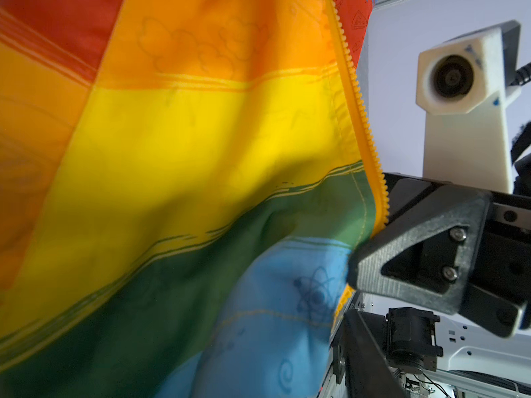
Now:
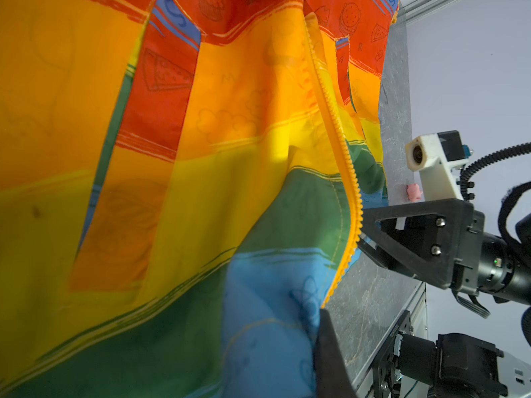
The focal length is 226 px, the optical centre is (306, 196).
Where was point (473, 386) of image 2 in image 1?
[417, 354]
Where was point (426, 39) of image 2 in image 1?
[384, 29]
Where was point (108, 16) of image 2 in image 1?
out of view
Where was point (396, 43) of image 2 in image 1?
hidden
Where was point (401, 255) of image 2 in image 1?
moved
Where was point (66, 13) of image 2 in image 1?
out of view
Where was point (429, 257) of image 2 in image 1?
moved
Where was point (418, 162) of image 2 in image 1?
moved
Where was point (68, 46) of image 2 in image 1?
out of view
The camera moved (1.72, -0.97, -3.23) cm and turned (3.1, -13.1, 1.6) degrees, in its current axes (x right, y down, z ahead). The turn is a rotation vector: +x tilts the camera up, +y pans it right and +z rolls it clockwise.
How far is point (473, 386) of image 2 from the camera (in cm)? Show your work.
Match in image 1: (417, 354)
Lens distortion: small, but non-square pixels can throw off triangulation
Estimated depth ≈ 29.5 cm
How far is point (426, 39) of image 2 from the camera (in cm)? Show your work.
Match in image 1: (384, 29)
Lens distortion: small, but non-square pixels can throw off triangulation
Estimated depth ≈ 64.2 cm
